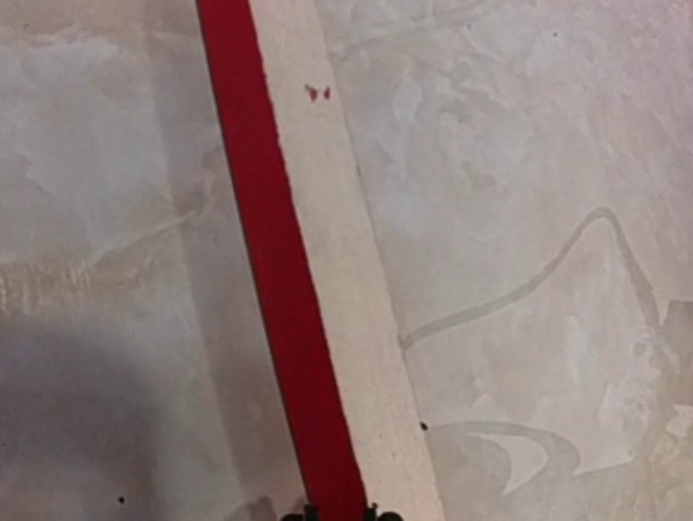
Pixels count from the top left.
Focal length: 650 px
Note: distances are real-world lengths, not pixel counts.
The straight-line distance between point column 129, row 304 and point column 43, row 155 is 0.030 metres.
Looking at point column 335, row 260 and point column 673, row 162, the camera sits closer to point column 335, row 260.
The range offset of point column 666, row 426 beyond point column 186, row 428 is 0.082 metres.
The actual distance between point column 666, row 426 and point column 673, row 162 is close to 0.100 metres.
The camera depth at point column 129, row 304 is 0.109 metres.
